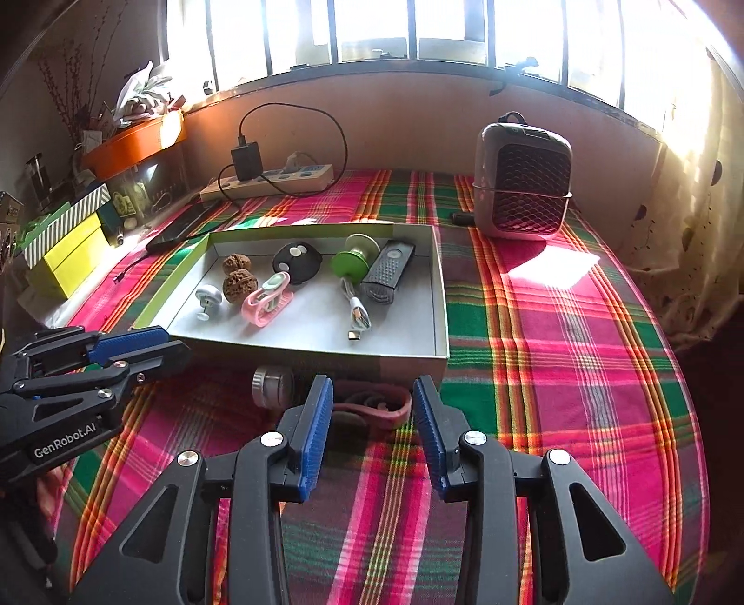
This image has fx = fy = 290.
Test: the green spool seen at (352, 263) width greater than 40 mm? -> No
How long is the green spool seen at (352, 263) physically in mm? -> Around 42 mm
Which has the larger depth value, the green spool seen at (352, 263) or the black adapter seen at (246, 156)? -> The black adapter
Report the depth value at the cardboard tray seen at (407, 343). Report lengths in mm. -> Around 199 mm
